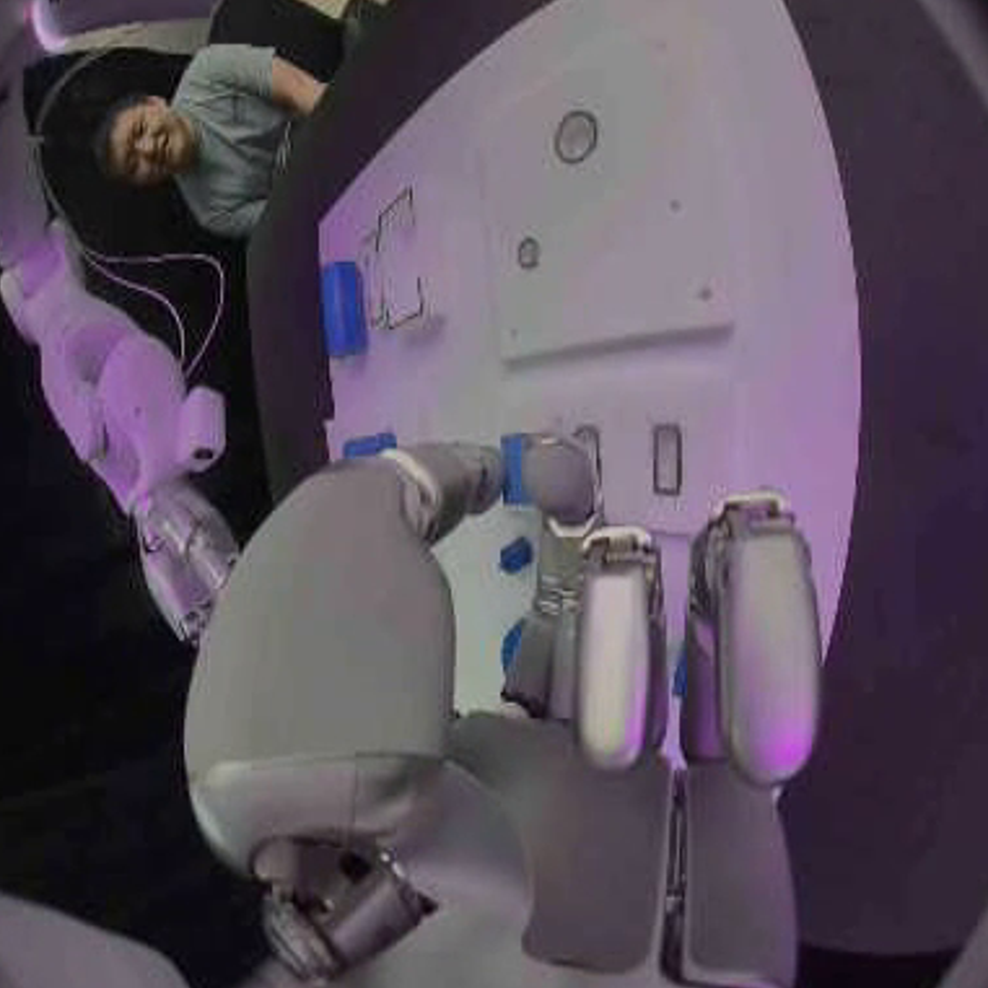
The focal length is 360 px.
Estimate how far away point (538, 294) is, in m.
0.157
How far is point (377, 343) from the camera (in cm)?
26.3
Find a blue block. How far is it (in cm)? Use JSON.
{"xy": [338, 283], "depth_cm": 24.3}
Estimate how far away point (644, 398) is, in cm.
13.8
